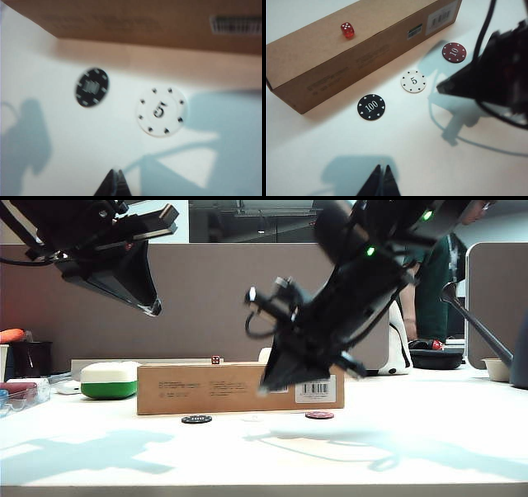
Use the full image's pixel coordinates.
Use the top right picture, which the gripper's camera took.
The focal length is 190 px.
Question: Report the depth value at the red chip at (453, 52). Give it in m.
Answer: About 0.300 metres.

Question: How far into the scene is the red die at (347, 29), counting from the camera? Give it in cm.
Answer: About 21.6 centimetres.

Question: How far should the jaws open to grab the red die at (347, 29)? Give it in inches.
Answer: About 0.5 inches.

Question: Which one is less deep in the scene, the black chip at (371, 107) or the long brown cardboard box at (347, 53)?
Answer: The long brown cardboard box.

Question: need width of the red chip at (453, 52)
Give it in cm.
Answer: About 3.9 centimetres.

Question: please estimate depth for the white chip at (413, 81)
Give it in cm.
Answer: About 27.7 centimetres.

